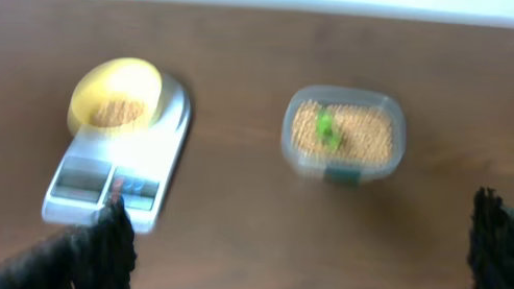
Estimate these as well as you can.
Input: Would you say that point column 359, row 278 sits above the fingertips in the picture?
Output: No.
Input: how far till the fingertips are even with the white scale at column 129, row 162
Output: Roughly 32.3 cm.
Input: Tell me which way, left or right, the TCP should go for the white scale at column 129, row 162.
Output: Going by the photo, left.
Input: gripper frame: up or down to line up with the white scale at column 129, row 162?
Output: The gripper should go down.
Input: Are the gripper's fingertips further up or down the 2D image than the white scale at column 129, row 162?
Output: The gripper's fingertips are further down in the 2D image.
